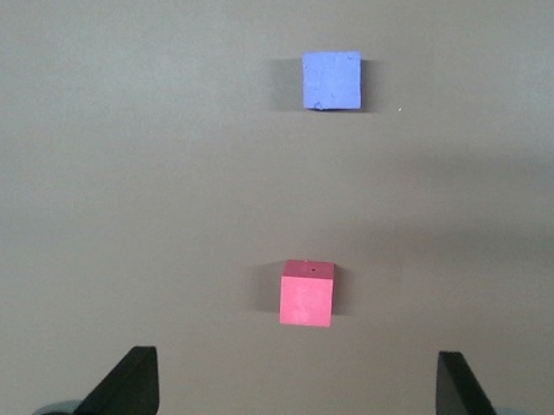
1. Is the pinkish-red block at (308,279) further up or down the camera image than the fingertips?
up
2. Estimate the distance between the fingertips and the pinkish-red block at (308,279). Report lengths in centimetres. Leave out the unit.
38.4
